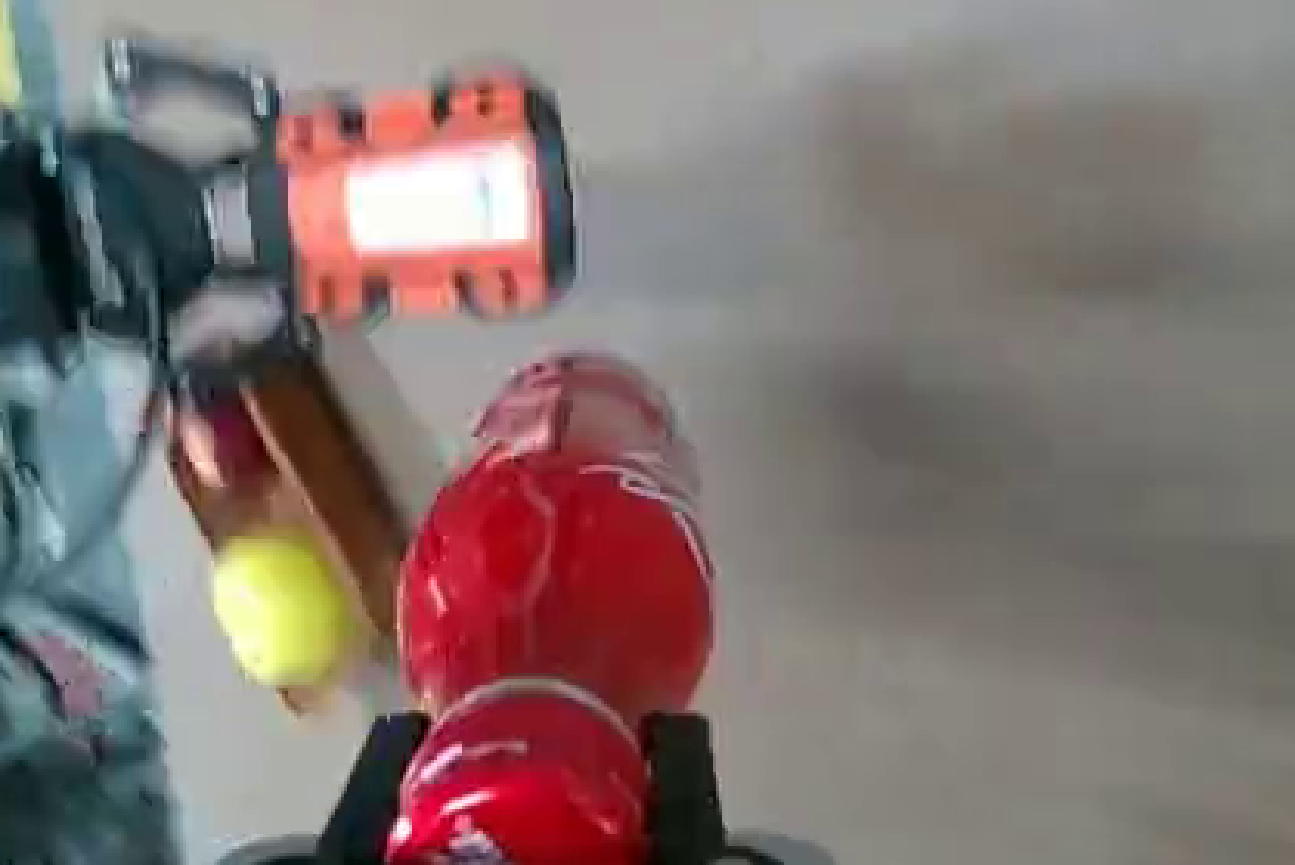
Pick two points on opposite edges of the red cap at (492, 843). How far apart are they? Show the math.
Physical span ≈ 2.5 cm
Endpoints: (391, 843), (642, 843)
Span in pixels = 642 − 391 = 251 px
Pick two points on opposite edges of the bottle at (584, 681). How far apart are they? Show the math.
Physical span ≈ 4.1 cm
Endpoints: (407, 675), (695, 685)
Span in pixels = √((695 − 407)² + (685 − 675)²) = 288 px
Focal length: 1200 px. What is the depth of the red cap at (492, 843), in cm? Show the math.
Distance from the camera = focal length × physical span / span in pixels = 1200 × 2.5 / 251 = 12.0 cm
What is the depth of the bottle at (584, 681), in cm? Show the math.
Distance from the camera = focal length × physical span / span in pixels = 1200 × 4.1 / 288 = 17.1 cm
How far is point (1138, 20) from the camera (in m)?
0.44
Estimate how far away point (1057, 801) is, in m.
0.52
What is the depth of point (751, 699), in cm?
64.4
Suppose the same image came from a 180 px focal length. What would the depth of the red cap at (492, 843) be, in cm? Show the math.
Distance from the camera = focal length × physical span / span in pixels = 180 × 2.5 / 251 = 1.8 cm
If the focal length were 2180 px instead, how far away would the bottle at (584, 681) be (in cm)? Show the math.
Distance from the camera = focal length × physical span / span in pixels = 2180 × 4.1 / 288 = 31.0 cm
